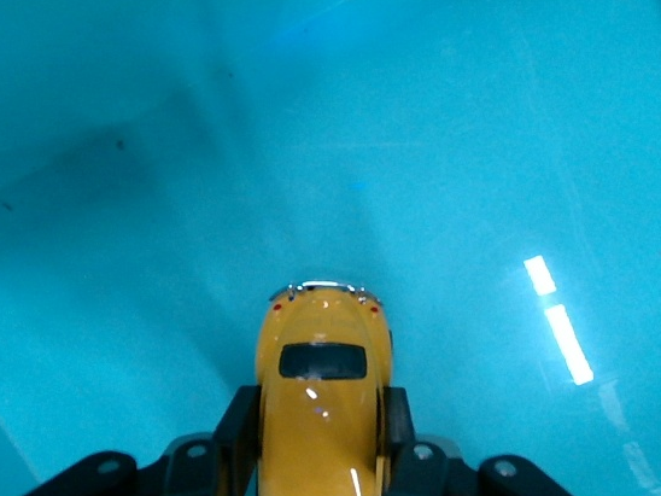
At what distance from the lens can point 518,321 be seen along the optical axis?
16.9cm

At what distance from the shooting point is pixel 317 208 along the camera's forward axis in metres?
0.168

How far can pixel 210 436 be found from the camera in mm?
128

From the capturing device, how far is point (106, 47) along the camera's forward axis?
161mm

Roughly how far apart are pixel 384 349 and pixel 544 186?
0.080 metres

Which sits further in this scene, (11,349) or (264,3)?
(11,349)

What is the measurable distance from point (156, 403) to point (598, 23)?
0.693ft

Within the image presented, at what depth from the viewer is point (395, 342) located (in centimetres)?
17.4

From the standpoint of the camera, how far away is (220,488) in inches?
4.18

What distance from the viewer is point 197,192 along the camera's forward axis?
17.0 cm

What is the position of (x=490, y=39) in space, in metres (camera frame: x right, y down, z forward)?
(0.053, -0.070, 0.152)

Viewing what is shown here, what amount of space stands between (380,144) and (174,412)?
130 millimetres

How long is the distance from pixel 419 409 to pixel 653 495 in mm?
100

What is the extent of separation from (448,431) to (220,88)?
5.99 inches

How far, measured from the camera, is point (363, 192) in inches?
6.51

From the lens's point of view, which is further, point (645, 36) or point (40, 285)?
point (40, 285)

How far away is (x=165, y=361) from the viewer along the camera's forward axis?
0.602 feet

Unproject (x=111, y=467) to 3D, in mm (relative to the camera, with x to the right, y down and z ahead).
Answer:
(-51, 51, 110)

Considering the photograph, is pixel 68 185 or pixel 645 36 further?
pixel 68 185

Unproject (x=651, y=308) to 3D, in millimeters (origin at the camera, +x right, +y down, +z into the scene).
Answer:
(118, 22, 164)

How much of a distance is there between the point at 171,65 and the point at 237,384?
0.389 ft
